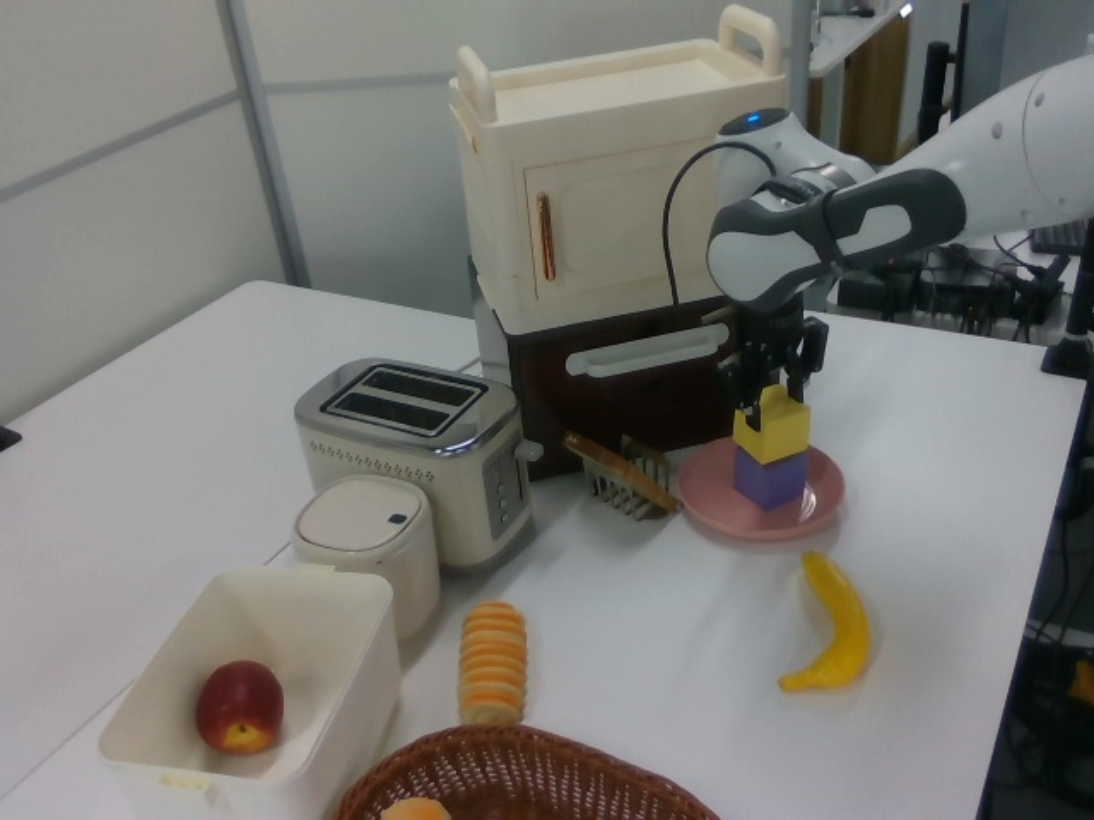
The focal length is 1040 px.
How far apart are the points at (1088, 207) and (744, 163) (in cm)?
33.7
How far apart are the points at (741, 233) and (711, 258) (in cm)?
4.5
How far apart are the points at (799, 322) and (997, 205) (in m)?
0.357
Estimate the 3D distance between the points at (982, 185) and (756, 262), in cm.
20.3
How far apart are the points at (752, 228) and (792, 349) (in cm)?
27.2
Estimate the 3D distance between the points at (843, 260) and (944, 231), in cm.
8.9
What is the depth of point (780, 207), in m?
0.894
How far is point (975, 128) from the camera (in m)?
0.750
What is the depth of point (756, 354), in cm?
112.6
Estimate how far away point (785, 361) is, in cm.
115.0
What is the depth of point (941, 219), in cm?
76.5
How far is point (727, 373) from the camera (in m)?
1.118
